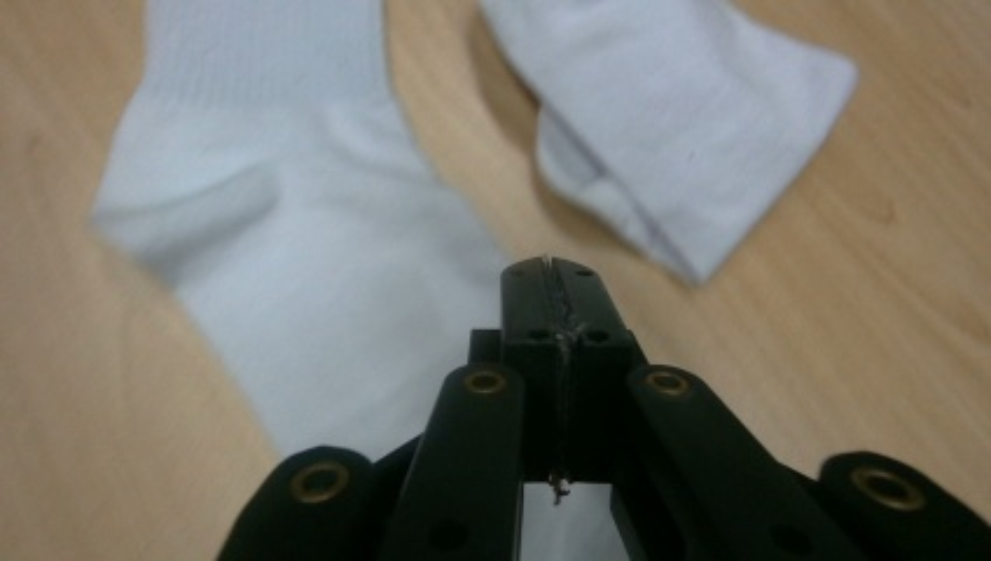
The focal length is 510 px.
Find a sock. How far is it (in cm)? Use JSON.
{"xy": [328, 262], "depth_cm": 14.3}
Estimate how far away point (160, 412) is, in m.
0.131
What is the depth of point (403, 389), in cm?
14.0
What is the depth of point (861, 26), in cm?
19.7
